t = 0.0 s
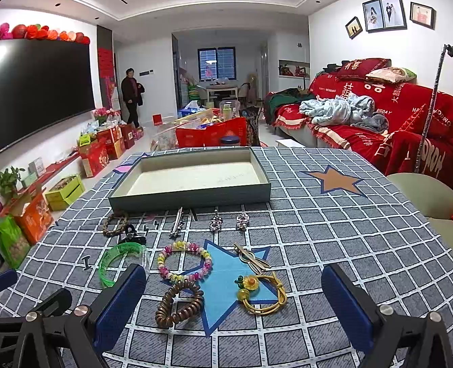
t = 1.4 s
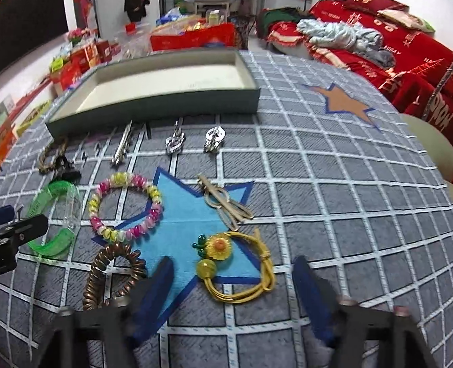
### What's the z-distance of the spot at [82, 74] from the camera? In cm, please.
Somewhere near 178.5 centimetres.

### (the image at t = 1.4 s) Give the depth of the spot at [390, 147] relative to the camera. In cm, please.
23.5 centimetres or so.

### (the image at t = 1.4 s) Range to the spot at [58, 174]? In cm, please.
It's 16.3 centimetres away.

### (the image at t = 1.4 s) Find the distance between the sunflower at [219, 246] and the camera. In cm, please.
13.2 centimetres, roughly.

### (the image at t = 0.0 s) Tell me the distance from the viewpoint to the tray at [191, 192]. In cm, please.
The tray at [191, 192] sits about 33.5 centimetres away.

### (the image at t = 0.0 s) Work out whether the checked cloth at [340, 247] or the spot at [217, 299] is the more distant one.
The checked cloth at [340, 247], it's more distant.

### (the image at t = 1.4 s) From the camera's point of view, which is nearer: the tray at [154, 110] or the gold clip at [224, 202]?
The gold clip is closer to the camera.

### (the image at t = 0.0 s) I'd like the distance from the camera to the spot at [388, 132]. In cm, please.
Estimated at 124.1 centimetres.

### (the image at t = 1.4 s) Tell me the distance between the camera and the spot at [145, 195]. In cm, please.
16.8 centimetres or so.

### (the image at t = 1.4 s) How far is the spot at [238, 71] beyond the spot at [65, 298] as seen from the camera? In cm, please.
22.4 centimetres behind.

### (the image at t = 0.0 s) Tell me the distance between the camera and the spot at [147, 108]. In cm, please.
It's roughly 447.2 centimetres from the lens.

